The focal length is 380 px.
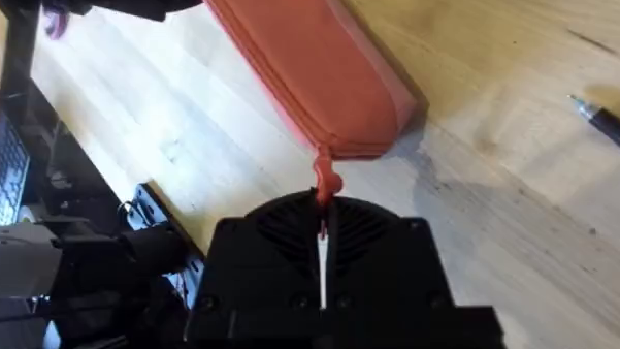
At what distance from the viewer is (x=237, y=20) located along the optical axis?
250mm

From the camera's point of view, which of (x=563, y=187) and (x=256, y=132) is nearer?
(x=563, y=187)

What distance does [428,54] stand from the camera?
28.5 centimetres

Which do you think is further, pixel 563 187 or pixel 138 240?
pixel 138 240

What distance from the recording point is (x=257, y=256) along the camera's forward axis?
13.4 centimetres

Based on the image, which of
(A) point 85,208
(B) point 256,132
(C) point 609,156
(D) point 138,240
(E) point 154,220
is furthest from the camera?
(A) point 85,208

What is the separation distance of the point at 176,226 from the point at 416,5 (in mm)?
383

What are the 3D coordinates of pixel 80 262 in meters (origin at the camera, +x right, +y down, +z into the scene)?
(-0.227, 0.088, 0.380)

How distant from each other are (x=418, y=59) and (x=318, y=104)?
109 mm

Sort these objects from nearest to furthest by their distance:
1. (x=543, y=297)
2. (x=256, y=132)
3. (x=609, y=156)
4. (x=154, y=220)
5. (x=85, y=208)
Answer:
1. (x=609, y=156)
2. (x=543, y=297)
3. (x=256, y=132)
4. (x=154, y=220)
5. (x=85, y=208)

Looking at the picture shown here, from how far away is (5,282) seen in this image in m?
0.338

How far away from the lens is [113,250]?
40.7 centimetres

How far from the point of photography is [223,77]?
0.426m

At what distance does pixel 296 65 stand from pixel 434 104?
114 millimetres

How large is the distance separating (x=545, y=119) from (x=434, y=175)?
0.083 m

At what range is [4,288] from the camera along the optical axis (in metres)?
0.339

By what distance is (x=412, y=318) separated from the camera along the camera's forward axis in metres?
0.101

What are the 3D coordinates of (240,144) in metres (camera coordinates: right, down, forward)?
(-0.076, -0.034, 0.418)

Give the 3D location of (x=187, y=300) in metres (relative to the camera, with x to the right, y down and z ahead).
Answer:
(-0.157, 0.162, 0.487)

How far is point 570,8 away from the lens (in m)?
0.229

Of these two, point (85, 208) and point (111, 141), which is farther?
point (85, 208)

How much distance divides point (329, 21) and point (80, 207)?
2.670ft

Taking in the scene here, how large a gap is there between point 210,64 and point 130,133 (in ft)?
0.657
